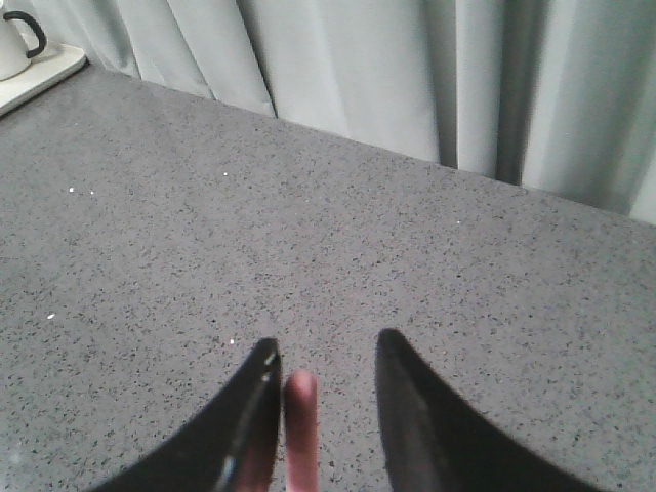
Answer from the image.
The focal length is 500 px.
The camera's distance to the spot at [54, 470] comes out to thirty-two centimetres.
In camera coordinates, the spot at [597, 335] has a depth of thirty-three centimetres.
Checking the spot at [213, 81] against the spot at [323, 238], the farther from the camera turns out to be the spot at [213, 81].
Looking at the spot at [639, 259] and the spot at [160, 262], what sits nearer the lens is the spot at [639, 259].
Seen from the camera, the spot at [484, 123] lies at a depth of forty-two centimetres.
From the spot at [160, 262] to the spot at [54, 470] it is seventeen centimetres.
